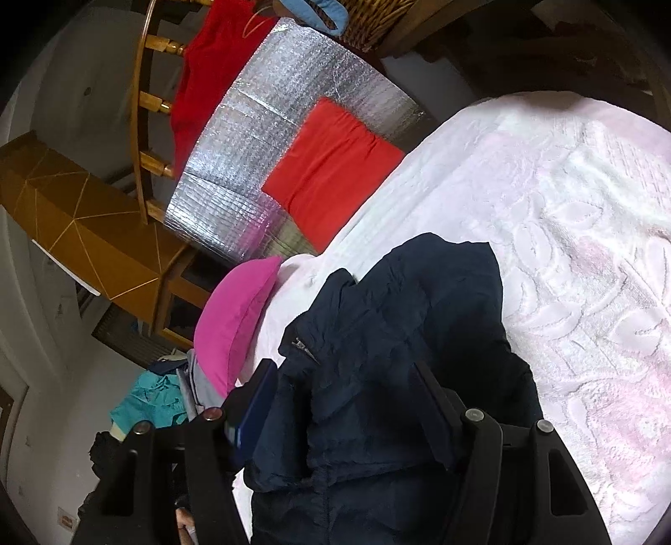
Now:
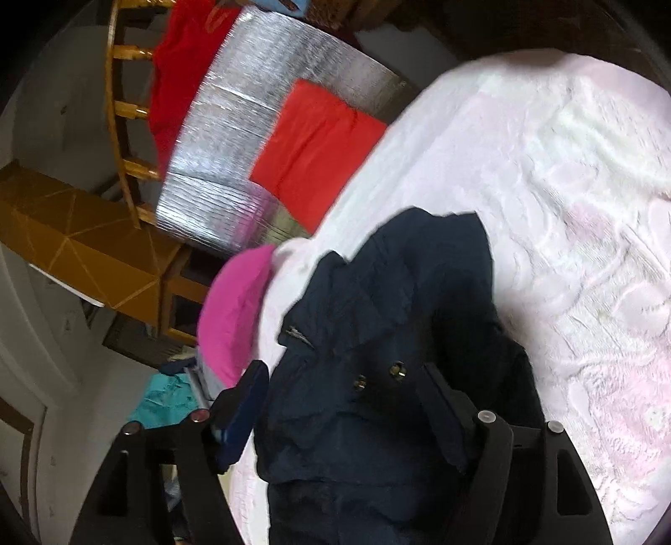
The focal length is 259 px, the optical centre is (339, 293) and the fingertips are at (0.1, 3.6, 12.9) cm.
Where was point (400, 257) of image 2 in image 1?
[416, 279]
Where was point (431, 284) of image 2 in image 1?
[445, 307]
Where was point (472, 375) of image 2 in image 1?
[476, 389]
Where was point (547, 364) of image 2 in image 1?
[550, 382]
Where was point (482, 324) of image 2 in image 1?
[491, 343]
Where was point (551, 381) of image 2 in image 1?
[552, 397]
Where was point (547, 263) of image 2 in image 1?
[552, 292]
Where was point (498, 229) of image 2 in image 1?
[508, 260]
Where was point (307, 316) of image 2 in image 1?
[313, 330]
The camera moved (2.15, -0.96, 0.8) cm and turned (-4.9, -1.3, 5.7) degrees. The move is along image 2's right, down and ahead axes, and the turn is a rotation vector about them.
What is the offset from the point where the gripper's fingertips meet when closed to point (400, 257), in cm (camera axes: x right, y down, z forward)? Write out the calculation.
In image 1: (416, 279)
Lens distortion: small
With the camera's turn undone = (416, 279) rotated by (4.9, 1.3, -5.7) degrees = (420, 248)
Parallax in x = 420 - 400 = 20 px
Pixels from centre = 420 - 339 = 81 px
Depth = (focal length · move right - pixels from centre · move ahead) / parallax = (259 · 2.15 - 81 · 0.8) / 20 = (556.85 - 64.8) / 20 = 492.05 / 20 = 24.6 cm
Right of the camera ≈ 6.0 cm
Down from the camera ≈ -3.5 cm
Offset = (right, down, depth) - fingertips = (6.0, -3.5, 24.6) - (0.1, 3.6, 12.9) = (5.9, -7.1, 11.7) cm
Between the fingers? no
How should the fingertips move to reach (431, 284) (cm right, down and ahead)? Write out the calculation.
In image 1: (445, 307)
Lens distortion: too large to triangulate
Depth ≈ 19.4 cm
Right of the camera ≈ 7.2 cm
Down from the camera ≈ -0.7 cm
Offset = (right, down, depth) - fingertips = (7.2, -0.7, 19.4) - (0.1, 3.6, 12.9) = (7.1, -4.3, 6.5) cm
Between the fingers? no
